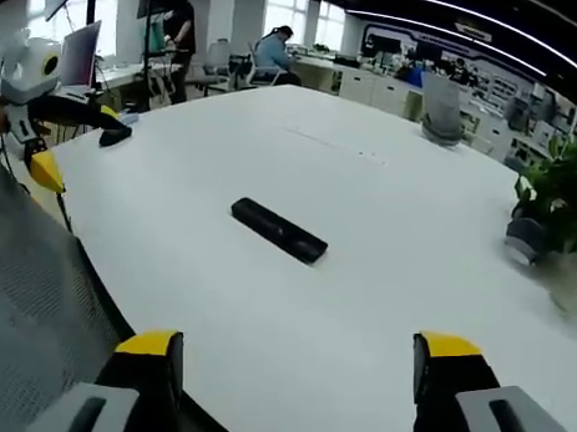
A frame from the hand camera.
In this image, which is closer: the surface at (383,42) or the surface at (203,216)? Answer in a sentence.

Between the surface at (383,42) and the surface at (203,216), the one more in the foreground is the surface at (203,216).

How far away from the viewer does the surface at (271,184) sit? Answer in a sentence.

The camera sees the surface at (271,184) at a depth of 46.4 centimeters.

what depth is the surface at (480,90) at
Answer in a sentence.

The range from the camera to the surface at (480,90) is 328.1 centimeters.

